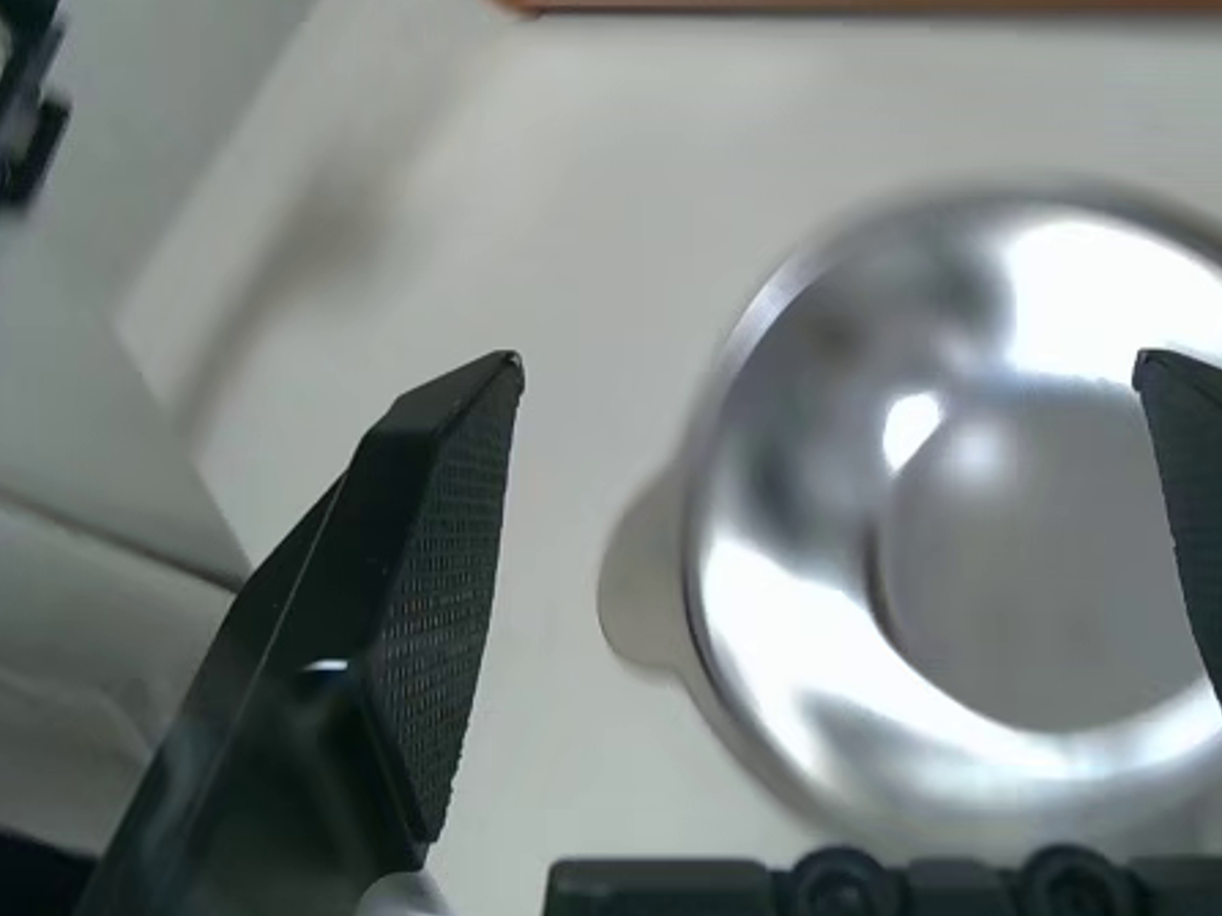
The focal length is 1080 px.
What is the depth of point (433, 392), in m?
0.097
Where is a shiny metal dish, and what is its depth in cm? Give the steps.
Location: (939, 616)
Edges: (840, 823), (1158, 215)
Apparent span = sqrt((1158 - 840)^2 + (823 - 215)^2) = 686 px
Physical span: about 13.0 cm
Distance from the camera = focal length * physical span / apparent span = 1080 * 13.0 / 686 = 20.5 cm
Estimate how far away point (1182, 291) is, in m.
0.200
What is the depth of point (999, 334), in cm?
23.0
